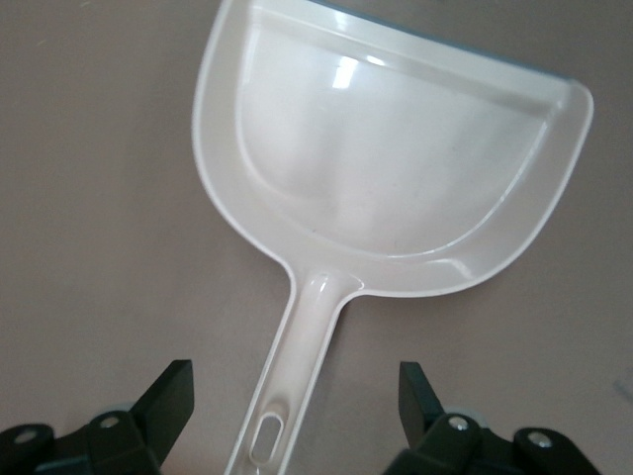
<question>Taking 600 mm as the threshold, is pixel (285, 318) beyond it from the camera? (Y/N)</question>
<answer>N</answer>
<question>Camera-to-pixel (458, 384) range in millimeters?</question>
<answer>277</answer>
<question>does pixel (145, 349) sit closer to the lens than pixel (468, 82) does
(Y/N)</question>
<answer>N</answer>
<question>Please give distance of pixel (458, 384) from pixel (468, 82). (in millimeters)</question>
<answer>211</answer>
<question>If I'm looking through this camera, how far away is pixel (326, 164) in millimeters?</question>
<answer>268</answer>
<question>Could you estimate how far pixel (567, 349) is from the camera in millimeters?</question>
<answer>267</answer>
